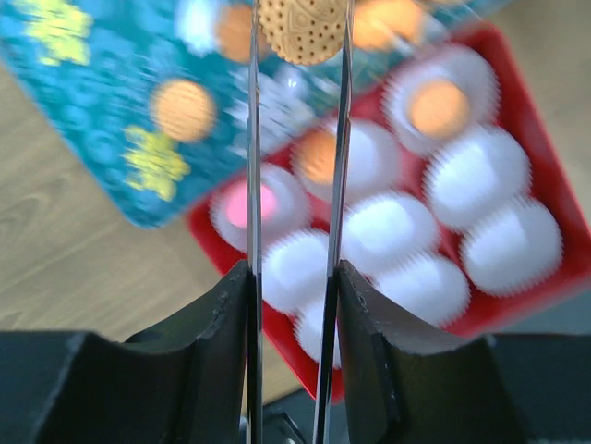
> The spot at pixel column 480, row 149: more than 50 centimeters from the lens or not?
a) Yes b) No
b
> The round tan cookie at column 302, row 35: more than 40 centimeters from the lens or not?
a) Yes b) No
b
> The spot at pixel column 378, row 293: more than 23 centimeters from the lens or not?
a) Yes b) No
b
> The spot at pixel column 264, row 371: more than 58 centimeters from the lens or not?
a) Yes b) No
b
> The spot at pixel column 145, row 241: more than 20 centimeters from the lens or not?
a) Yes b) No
a
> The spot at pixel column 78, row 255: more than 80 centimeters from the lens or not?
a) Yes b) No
b
